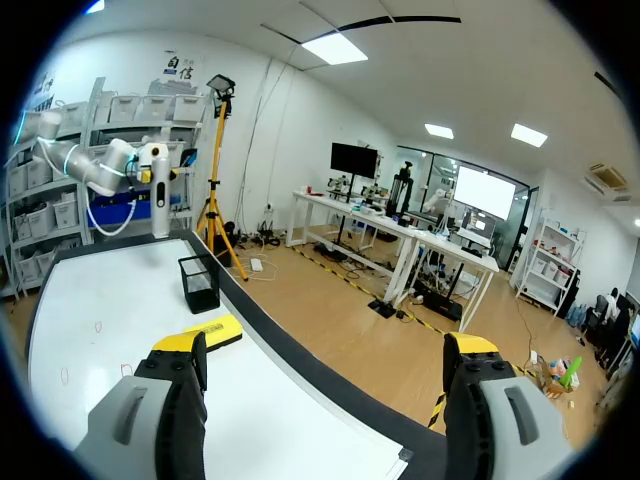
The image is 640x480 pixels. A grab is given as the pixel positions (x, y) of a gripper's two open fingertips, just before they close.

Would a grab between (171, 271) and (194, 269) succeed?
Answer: No

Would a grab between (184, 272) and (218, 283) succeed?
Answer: No

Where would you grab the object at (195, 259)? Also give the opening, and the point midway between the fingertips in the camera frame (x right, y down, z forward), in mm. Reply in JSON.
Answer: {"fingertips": [[180, 281], [219, 274]], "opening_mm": 90, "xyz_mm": [-257, 68, 376]}

